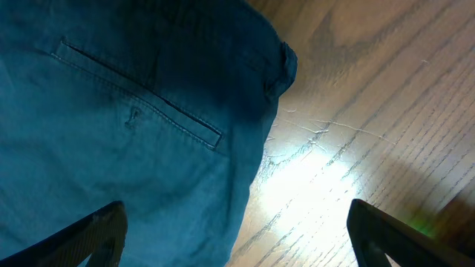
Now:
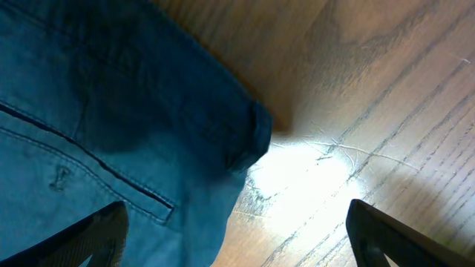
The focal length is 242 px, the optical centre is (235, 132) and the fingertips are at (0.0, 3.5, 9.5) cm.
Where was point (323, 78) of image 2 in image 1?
[321, 72]
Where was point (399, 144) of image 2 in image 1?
[379, 124]
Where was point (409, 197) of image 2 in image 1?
[387, 167]
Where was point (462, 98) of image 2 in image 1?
[425, 89]
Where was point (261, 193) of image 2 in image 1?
[272, 159]
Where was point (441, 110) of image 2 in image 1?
[409, 98]
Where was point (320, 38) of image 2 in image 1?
[319, 43]
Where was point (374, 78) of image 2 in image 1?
[359, 72]
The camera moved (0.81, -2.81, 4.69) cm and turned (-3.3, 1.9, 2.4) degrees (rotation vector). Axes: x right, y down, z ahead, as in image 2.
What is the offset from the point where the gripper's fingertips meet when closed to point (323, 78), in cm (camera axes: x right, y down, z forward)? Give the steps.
In image 1: (321, 72)
Lens distortion: small
Corrected for the turn = (321, 72) rotated by (3.3, -1.9, -2.4) degrees = (311, 54)
Shift in y = 54 - 78 = -24 px
Pixels from centre = 54 - 132 = -78 px
Depth = (focal length · move down - pixels from centre · move ahead) / shift = (242 · (-2.81) - (-78) · 4.69) / (-24) = (-680.02 - (-365.82)) / (-24) = -314.2 / (-24) = 13.1 cm
Right of the camera = (x - centre x) · depth / focal length = (323 - 235) · 13.1 / 242 = 4.8 cm
Down from the camera = (y - centre y) · depth / focal length = (78 - 132) · 13.1 / 242 = -2.9 cm
Offset = (right, down, depth) - fingertips = (4.8, -2.9, 13.1) - (0.0, 3.5, 9.5) = (4.8, -6.4, 3.6) cm
Between the fingers? no
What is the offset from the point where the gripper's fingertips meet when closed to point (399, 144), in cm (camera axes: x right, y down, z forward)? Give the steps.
In image 1: (379, 124)
Lens distortion: small
Corrected for the turn = (379, 124) rotated by (3.3, -1.9, -2.4) degrees = (368, 105)
Shift in y = 105 - 144 = -39 px
Pixels from centre = 105 - 132 = -27 px
Depth = (focal length · move down - pixels from centre · move ahead) / shift = (242 · (-2.81) - (-27) · 4.69) / (-39) = (-680.02 - (-126.63)) / (-39) = -553.39 / (-39) = 14.2 cm
Right of the camera ≈ 9.8 cm
Down from the camera ≈ 0.7 cm
Offset = (right, down, depth) - fingertips = (9.8, 0.7, 14.2) - (0.0, 3.5, 9.5) = (9.8, -2.8, 4.7) cm
Between the fingers? no
